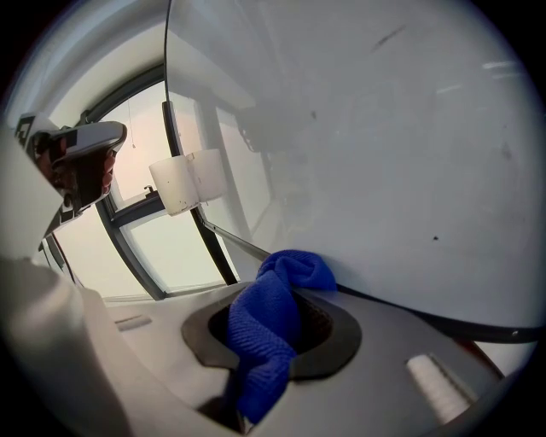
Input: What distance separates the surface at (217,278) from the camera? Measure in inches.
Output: Roughly 42.1 inches.
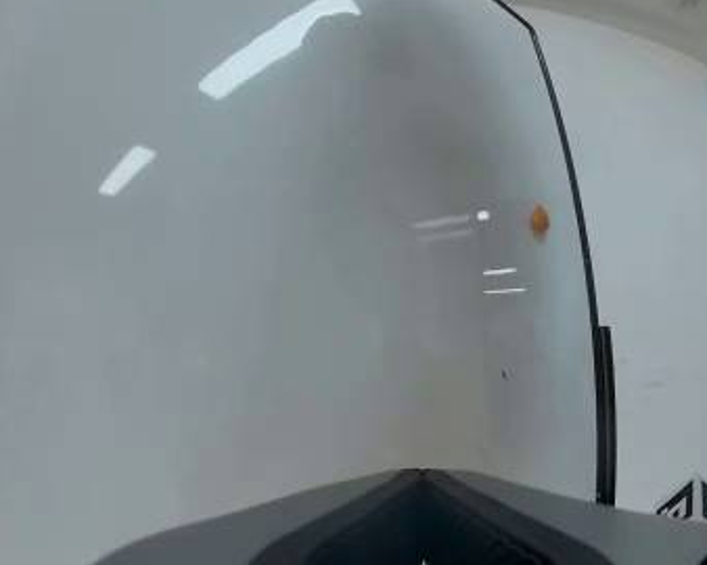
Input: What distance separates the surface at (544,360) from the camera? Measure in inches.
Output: Roughly 12.4 inches.
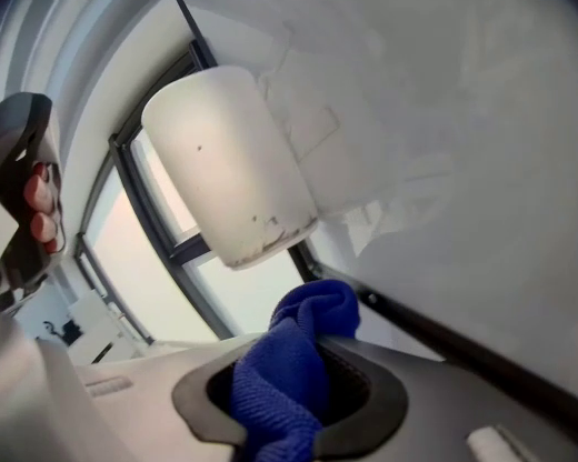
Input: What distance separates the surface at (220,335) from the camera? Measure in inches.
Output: Roughly 38.2 inches.
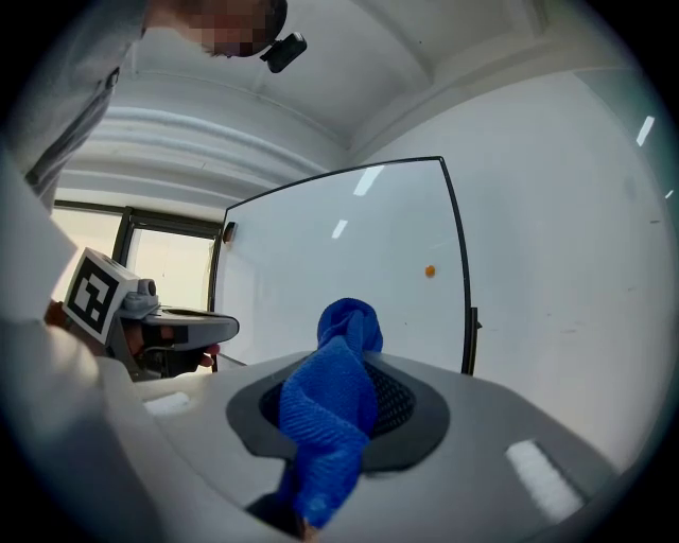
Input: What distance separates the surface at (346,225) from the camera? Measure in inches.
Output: Roughly 25.4 inches.
